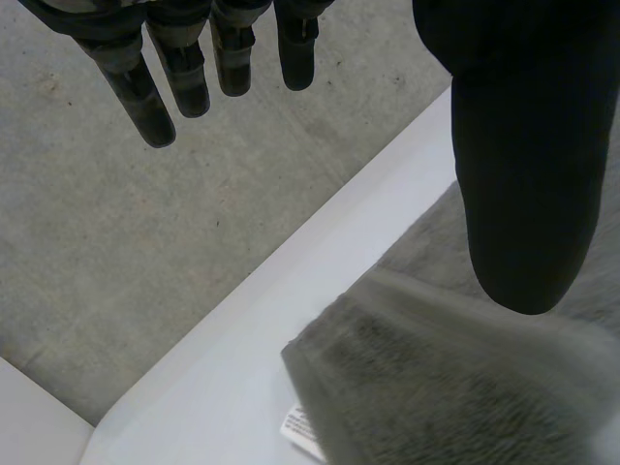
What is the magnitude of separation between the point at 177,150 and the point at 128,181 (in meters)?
0.089

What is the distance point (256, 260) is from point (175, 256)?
0.131 m

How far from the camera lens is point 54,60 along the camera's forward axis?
1.782 feet

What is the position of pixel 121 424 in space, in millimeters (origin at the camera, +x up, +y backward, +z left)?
(-250, -497, 250)

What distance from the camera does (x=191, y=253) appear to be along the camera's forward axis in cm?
62.1

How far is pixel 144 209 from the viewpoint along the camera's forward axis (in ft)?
1.951

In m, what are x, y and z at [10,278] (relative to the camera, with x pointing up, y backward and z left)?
(-0.062, -0.549, 0.438)

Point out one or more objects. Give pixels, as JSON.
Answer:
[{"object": "white label", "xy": [302, 430]}]

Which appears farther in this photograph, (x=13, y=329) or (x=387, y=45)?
(x=387, y=45)

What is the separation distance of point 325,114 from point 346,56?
0.365 ft

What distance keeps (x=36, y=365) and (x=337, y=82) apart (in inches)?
26.15

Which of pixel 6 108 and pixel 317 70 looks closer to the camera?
pixel 6 108

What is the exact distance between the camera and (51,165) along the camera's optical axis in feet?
1.814

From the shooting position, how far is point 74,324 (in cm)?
57.9

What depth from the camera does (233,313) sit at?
1.756 ft

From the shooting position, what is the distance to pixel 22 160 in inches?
21.32

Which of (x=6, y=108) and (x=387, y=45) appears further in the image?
(x=387, y=45)

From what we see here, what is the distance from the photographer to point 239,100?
624mm
